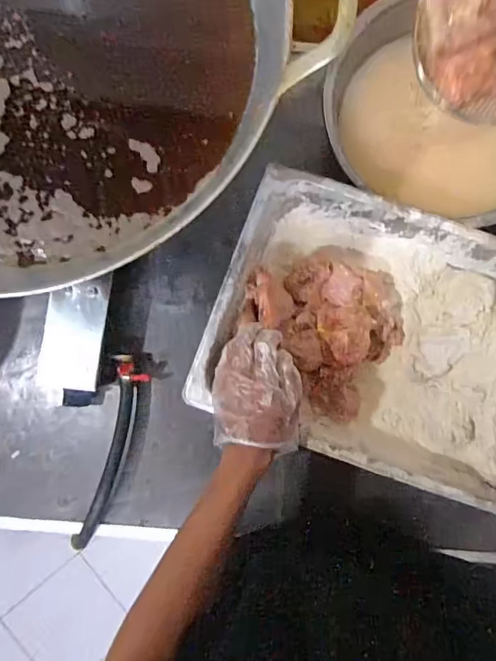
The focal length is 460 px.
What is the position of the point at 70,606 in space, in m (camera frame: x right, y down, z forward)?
(-0.575, 0.919, 1.634)

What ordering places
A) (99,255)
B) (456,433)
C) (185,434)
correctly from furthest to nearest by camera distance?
(185,434)
(456,433)
(99,255)

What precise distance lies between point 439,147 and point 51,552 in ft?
5.450

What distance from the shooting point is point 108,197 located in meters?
0.484

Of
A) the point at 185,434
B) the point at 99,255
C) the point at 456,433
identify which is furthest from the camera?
the point at 185,434

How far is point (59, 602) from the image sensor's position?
1.620 m

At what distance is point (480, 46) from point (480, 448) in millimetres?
496

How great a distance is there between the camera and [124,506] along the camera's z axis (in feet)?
2.327

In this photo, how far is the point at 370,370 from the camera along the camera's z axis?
2.241 ft

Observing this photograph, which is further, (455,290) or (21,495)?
(21,495)

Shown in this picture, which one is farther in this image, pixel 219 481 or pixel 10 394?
pixel 10 394

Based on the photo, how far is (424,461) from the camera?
0.610 meters

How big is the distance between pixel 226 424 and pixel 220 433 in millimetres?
15

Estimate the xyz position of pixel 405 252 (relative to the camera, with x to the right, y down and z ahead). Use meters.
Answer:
(0.230, -0.113, 0.631)

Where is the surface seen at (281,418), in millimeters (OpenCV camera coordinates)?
(41, 99, 517)

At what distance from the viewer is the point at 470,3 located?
40.3cm

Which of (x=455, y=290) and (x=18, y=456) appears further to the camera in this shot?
(x=18, y=456)

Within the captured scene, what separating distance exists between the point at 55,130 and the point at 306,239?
35.7 cm

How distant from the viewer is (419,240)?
612mm

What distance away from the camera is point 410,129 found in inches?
25.66

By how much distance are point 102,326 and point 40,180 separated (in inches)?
9.03

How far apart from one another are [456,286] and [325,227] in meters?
0.217

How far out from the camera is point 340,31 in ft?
1.234
